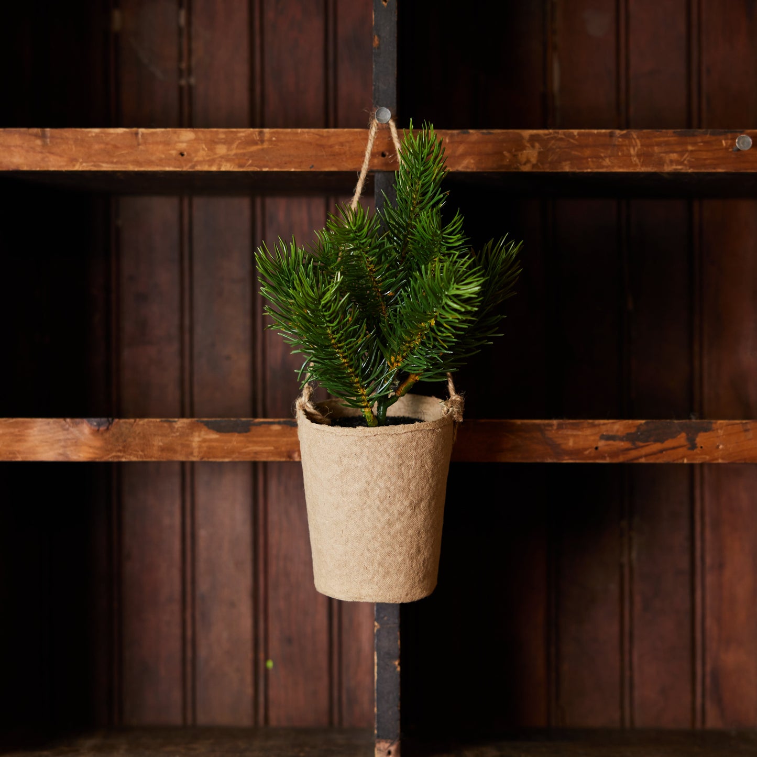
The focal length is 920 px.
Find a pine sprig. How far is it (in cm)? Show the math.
Location: (390, 290)
Edges: (301, 372), (462, 222)
Size in the image = sqrt((462 - 301)^2 + (372 - 222)^2) = 220 px
Physical size: about 9.6 cm
Distance = focal length * physical size / size in the image = 920 * 9.6 / 220 = 40.1 cm
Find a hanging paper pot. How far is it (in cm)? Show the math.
Location: (377, 498)
Edges: (368, 601), (395, 403)
Size in the image = sqrt((395 - 368)^2 + (601 - 403)^2) = 200 px
Physical size: about 9.0 cm
Distance = focal length * physical size / size in the image = 920 * 9.0 / 200 = 41.4 cm
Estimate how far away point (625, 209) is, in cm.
57.1
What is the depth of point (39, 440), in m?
0.47
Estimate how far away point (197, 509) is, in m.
0.58
